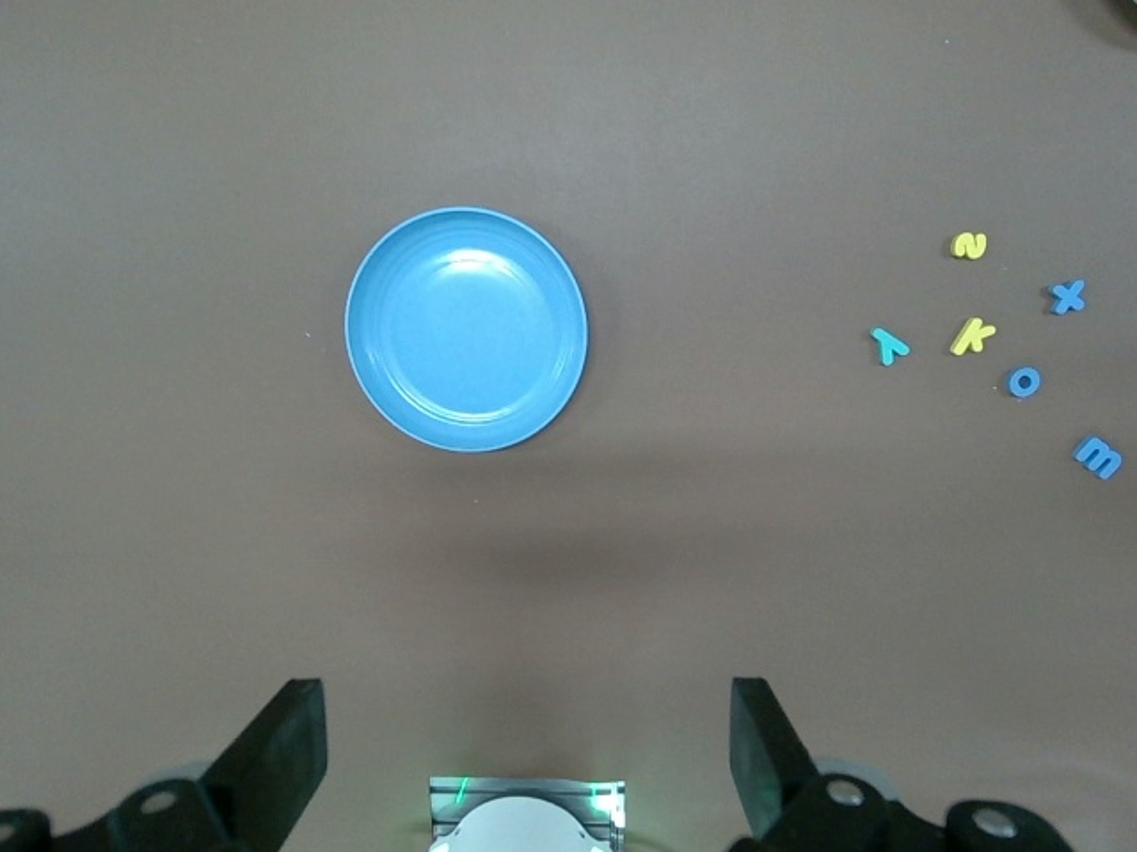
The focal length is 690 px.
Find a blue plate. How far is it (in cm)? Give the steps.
Location: (464, 323)
Edge pixels: (379, 241), (554, 416)
Size in the image = √((554 − 379)² + (416 − 241)²) = 247 px
Real size ≈ 19.8 cm
Depth = focal length × real size ÷ size in the image = 690 × 19.8 ÷ 247 = 55.3 cm
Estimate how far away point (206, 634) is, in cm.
64.9
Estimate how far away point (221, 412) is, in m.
0.600
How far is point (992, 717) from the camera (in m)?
0.649
